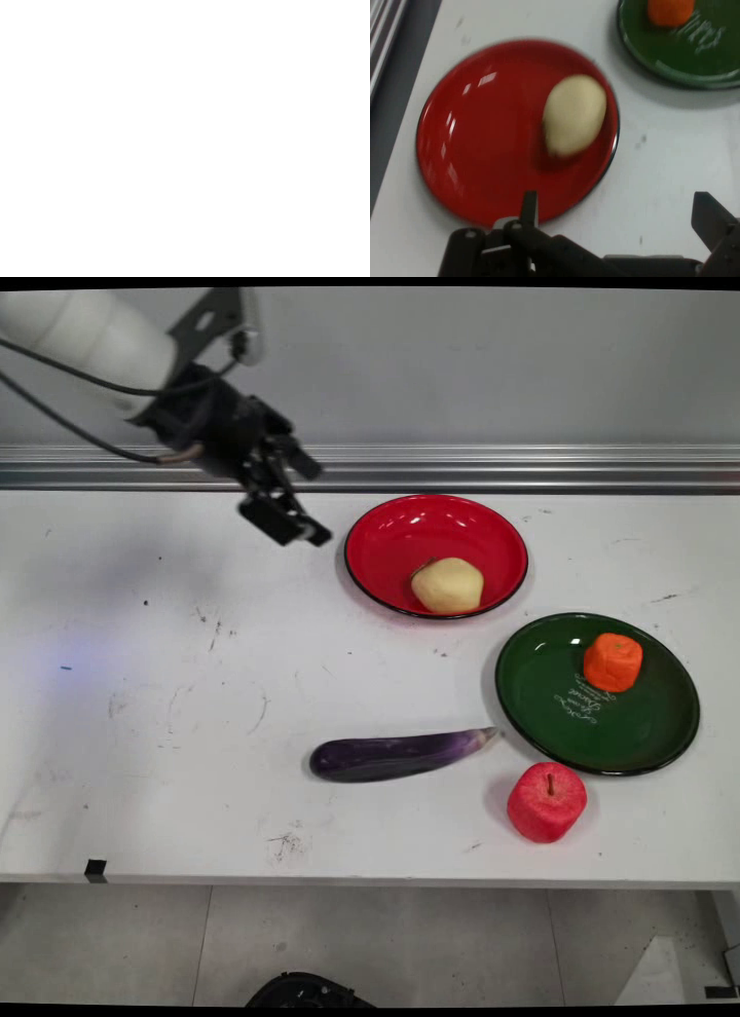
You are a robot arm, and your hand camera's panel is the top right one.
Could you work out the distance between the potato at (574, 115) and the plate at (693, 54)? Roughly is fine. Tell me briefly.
The estimated distance from the plate at (693, 54) to the potato at (574, 115) is 19 centimetres.
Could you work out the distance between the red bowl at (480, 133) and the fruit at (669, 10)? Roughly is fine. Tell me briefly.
The estimated distance from the fruit at (669, 10) to the red bowl at (480, 133) is 29 centimetres.
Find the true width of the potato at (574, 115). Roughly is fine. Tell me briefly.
The potato at (574, 115) is approximately 7 centimetres in width.
